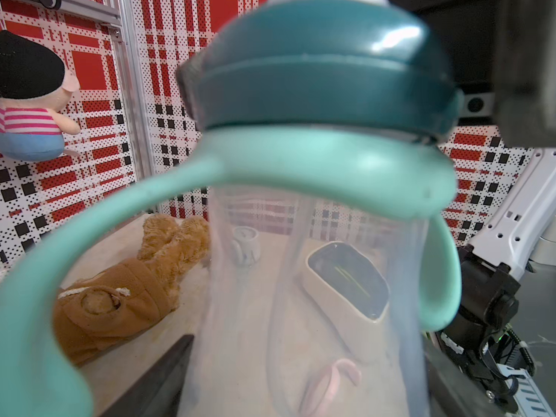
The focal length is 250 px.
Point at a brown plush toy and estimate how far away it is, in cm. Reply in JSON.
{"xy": [114, 304], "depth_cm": 30.0}
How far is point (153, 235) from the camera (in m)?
0.458
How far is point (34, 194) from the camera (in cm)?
50.3
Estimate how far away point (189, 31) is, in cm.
60.4
